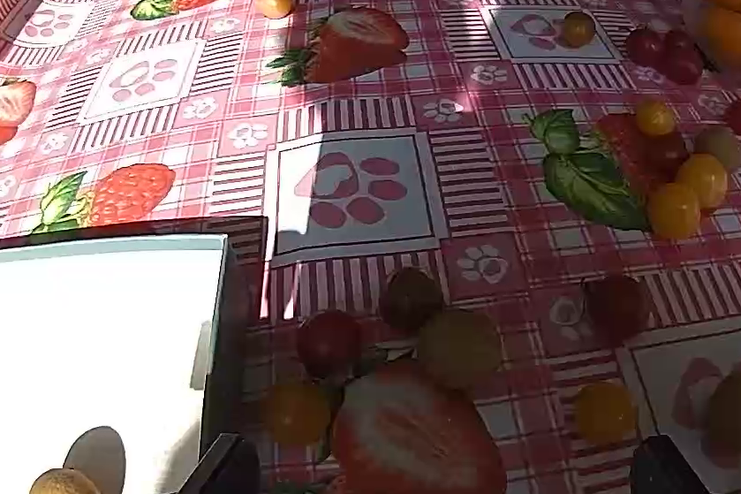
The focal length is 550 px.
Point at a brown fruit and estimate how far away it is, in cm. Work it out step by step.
Position in the image: (411, 300)
Edges: (386, 322), (431, 277)
Size in pixels = √((431 - 386)² + (322 - 277)²) = 64 px
Actual size ≈ 2.1 cm
Depth = focal length · actual size / size in pixels = 550 · 2.1 / 64 = 18.0 cm
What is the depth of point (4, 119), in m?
0.26
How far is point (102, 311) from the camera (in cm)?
18.8
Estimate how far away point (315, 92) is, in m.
0.27
